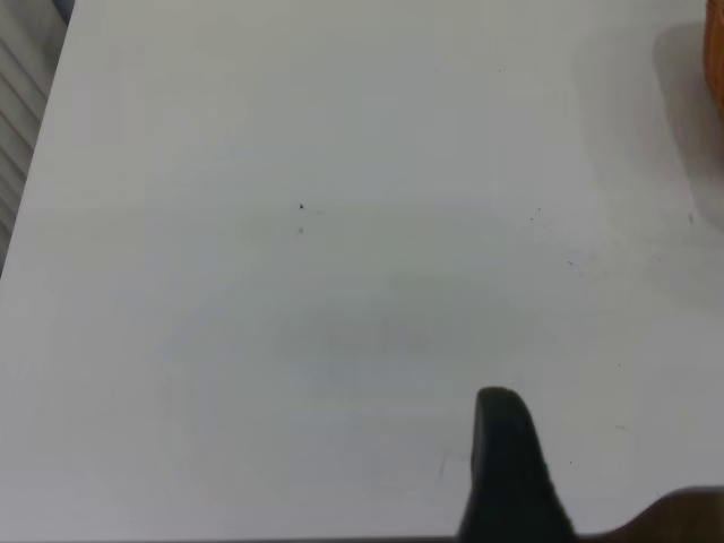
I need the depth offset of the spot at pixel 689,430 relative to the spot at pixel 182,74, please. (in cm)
Estimated -14.7 cm.

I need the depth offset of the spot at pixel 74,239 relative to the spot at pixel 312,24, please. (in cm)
Estimated -8.6 cm.

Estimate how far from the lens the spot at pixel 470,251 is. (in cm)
The depth is 48.1 cm.

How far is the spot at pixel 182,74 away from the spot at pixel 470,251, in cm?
The distance is about 28.0 cm.

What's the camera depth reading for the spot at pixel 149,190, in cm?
The depth is 51.6 cm.

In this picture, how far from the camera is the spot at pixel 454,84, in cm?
54.9 cm, roughly.

